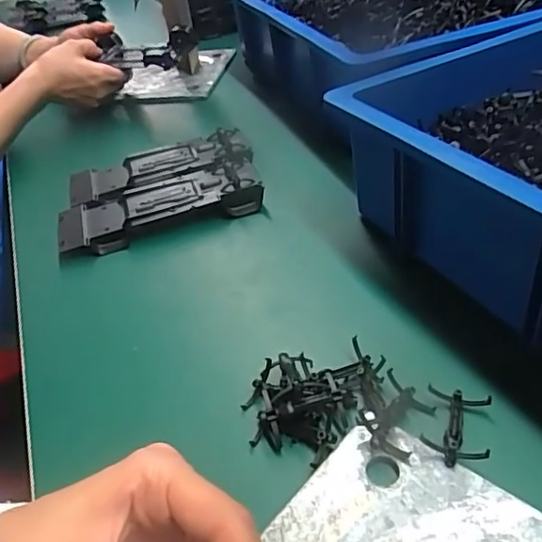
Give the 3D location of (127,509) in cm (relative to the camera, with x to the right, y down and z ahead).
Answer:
(-5.5, 9.2, 21.0)

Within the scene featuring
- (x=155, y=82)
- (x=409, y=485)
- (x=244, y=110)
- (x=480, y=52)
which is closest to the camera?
(x=409, y=485)

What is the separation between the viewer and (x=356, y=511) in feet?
0.910

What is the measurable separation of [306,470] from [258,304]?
0.491 feet

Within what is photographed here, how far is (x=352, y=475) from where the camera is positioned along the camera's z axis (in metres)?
0.293

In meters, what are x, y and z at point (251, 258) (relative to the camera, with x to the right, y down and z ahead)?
(-0.017, -0.011, 0.477)

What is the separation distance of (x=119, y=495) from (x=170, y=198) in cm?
36.2

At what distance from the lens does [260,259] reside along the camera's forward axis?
0.474 m

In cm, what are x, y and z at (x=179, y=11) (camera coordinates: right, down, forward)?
(-14.6, -41.3, 86.7)

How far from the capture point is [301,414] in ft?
1.042

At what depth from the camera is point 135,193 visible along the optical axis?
0.543 meters

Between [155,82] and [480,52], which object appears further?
[155,82]

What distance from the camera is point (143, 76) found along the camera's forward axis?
84.8 cm

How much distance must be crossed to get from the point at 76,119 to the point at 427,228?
0.574 metres

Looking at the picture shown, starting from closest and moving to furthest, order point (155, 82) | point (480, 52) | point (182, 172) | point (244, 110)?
point (480, 52), point (182, 172), point (244, 110), point (155, 82)

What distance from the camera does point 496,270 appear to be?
35.0 cm

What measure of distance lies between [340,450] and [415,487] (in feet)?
0.146

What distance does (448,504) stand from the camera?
10.82 inches

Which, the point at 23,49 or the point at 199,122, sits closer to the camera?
the point at 199,122

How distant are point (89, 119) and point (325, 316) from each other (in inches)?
21.44

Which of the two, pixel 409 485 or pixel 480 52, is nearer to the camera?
pixel 409 485

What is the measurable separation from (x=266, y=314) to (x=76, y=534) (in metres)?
0.231

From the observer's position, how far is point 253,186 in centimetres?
52.2
